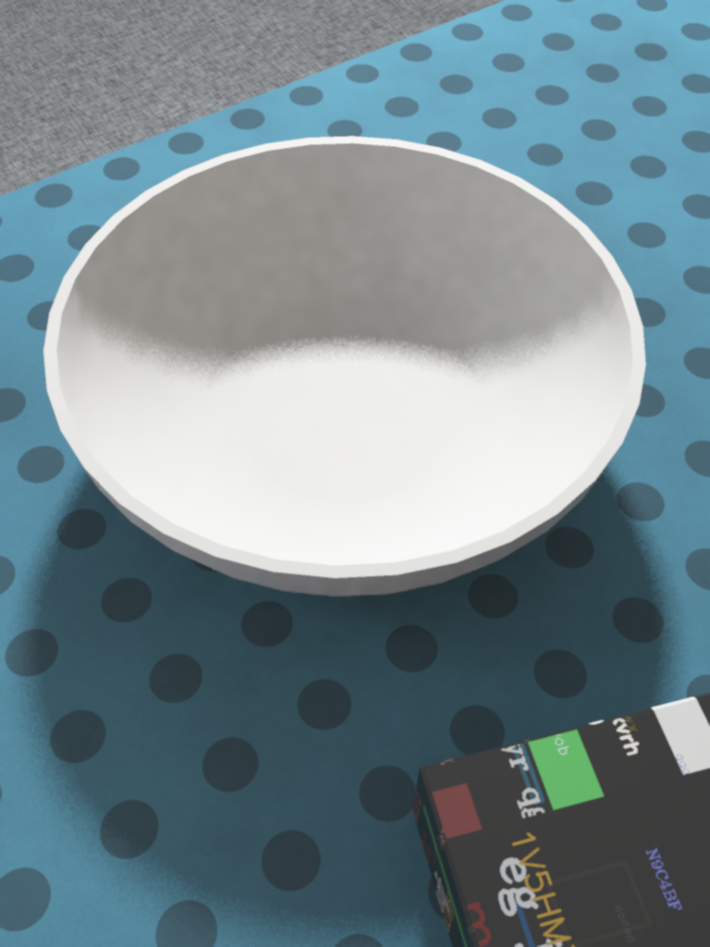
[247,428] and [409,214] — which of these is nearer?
[247,428]

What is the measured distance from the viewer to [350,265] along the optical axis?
303 millimetres

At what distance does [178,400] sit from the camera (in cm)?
27.7

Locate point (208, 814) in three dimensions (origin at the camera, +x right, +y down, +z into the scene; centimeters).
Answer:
(-3.2, 7.3, 21.9)

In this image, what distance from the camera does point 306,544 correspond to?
9.91 inches

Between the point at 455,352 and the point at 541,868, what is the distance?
0.495 feet

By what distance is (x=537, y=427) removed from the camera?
267mm

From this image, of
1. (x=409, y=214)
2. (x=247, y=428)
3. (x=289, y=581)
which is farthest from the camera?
(x=409, y=214)

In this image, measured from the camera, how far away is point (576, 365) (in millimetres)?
268

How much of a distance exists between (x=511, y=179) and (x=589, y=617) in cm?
12.1

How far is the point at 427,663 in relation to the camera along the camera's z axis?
0.789ft

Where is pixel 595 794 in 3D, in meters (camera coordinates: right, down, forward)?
(0.046, 0.061, 0.194)

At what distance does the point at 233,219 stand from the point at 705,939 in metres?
0.21

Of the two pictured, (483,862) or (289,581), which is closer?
(483,862)

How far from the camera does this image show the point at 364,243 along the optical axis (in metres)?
0.30

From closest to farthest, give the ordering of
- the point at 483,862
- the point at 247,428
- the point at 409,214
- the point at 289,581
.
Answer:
1. the point at 483,862
2. the point at 289,581
3. the point at 247,428
4. the point at 409,214

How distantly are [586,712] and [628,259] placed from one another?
0.15 meters

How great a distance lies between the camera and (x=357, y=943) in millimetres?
204

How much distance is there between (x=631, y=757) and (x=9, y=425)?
0.18 m

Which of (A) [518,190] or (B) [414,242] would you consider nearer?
(A) [518,190]

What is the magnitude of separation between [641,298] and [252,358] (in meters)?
0.12

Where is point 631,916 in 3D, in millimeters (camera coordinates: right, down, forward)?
(49, 79, 182)

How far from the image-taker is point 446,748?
228mm
